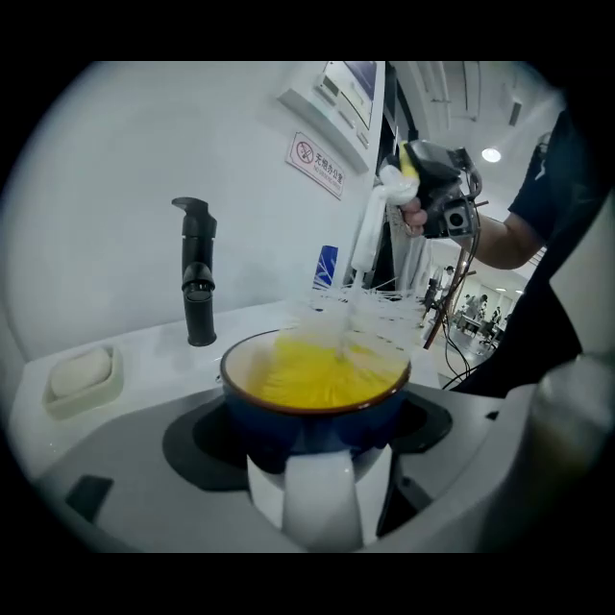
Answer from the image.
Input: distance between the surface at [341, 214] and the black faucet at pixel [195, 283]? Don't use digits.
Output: Fifty-five centimetres.
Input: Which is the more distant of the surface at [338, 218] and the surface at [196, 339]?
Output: The surface at [338, 218].
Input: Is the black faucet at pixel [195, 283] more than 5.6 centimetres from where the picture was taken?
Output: Yep.
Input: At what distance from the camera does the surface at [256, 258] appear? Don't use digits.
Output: Thirty-one centimetres.
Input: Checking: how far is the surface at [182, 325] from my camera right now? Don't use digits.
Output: Twenty-one centimetres.
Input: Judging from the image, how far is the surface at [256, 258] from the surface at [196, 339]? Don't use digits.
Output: Twenty-one centimetres.
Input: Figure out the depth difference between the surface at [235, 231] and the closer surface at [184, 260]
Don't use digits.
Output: Twelve centimetres.
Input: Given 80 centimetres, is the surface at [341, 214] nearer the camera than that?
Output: Yep.
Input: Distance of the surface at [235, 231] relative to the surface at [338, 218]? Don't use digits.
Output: Thirty-eight centimetres.
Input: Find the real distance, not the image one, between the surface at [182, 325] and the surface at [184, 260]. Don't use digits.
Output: Thirteen centimetres.
